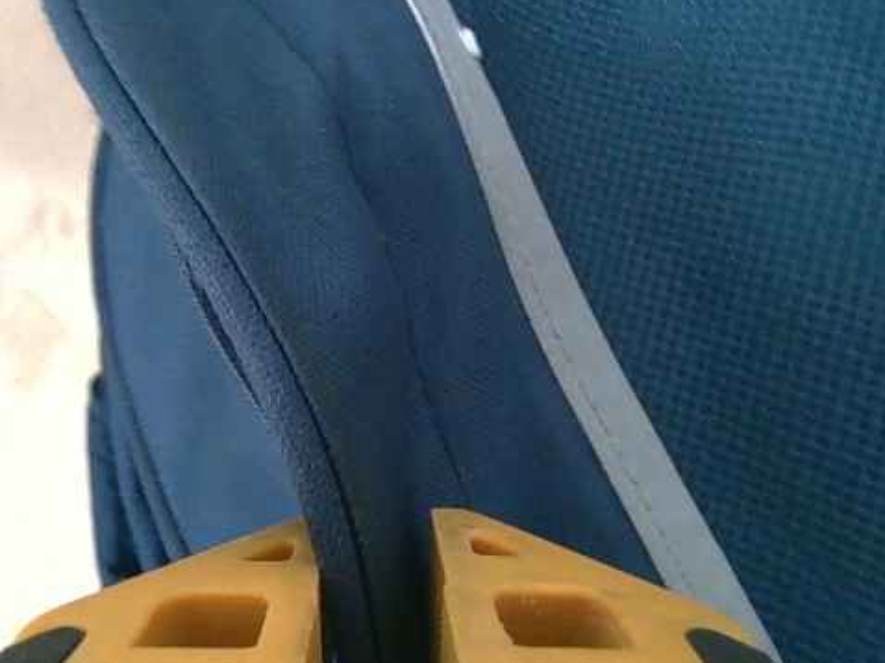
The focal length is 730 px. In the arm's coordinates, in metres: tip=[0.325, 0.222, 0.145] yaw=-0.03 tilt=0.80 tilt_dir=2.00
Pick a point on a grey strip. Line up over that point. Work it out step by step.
Grey strip: at (523, 237)
Going straight down, the gripper lands at: (396, 562)
Gap right in the image ≈ 0.006 m
Gap up in the image ≈ 0.058 m
Image right, in the arm's axes = (cos(yaw), sin(yaw)) = (cos(-0.03), sin(-0.03)) = (1.000, -0.030)
Image up, in the arm's axes = (-sin(yaw), cos(yaw)) = (0.030, 1.000)
Move = gap right × image right + gap up × image up = 0.006 × (1.000, -0.030) + 0.058 × (0.030, 1.000) = (0.008, 0.058) m
Goal = tip + move = (0.325, 0.222) + (0.008, 0.058) = (0.333, 0.280) m
Distance to move = √(0.008² + 0.058²) = 0.059 m
Lined up before moving (within 0.02 m)? 0.059 ≥ 0.02, so no
